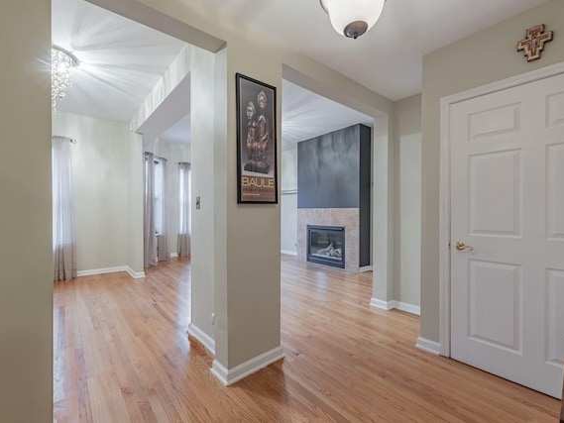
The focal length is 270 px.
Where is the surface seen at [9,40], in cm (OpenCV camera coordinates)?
(-106, -67, 98)

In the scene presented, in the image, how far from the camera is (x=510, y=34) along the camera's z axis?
1979mm

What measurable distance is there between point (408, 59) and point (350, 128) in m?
2.91

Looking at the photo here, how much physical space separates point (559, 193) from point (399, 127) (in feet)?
6.15

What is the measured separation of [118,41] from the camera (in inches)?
93.1

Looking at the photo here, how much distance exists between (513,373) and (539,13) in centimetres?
243

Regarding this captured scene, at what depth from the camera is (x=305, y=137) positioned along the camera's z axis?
241 inches

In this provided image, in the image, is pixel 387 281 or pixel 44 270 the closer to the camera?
pixel 44 270

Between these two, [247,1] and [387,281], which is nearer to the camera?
[247,1]

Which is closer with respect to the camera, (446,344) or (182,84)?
(446,344)

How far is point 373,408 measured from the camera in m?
1.64

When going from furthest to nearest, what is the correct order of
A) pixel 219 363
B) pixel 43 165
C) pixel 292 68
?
1. pixel 292 68
2. pixel 219 363
3. pixel 43 165

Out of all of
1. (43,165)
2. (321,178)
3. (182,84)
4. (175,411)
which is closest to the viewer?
(43,165)

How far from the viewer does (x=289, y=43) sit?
84.8 inches

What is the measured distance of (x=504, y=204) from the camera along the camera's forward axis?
201 cm

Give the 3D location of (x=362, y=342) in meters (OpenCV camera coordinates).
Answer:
(0.72, 1.19, 2.48)

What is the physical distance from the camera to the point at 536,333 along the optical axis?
1.87 meters

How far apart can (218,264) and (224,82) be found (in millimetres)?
1278

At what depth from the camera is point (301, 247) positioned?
6521mm

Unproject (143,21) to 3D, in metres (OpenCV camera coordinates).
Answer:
(-0.84, -1.15, 1.57)

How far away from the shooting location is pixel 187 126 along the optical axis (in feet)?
16.9

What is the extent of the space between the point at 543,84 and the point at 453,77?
57cm

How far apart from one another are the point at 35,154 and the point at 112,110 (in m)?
3.91
